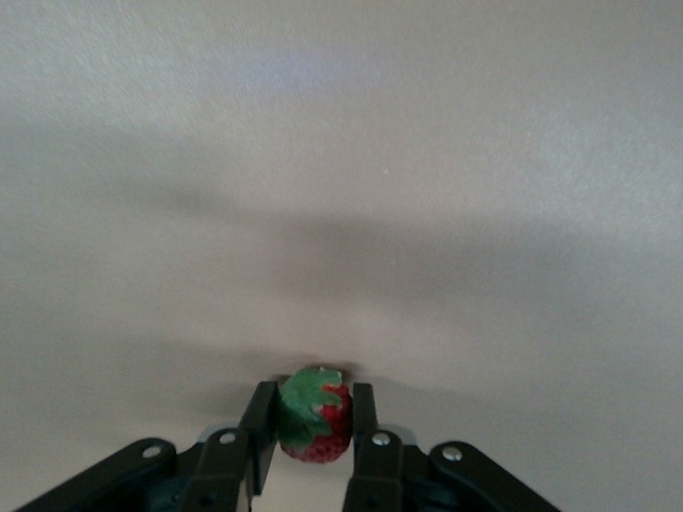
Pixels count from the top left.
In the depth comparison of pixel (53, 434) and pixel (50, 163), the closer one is pixel (50, 163).
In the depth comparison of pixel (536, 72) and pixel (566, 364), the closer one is pixel (536, 72).
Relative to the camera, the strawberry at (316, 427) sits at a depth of 13.9cm.
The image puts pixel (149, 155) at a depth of 14.0cm.
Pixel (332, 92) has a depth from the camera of 13.7cm.
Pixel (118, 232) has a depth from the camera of 14.5cm.
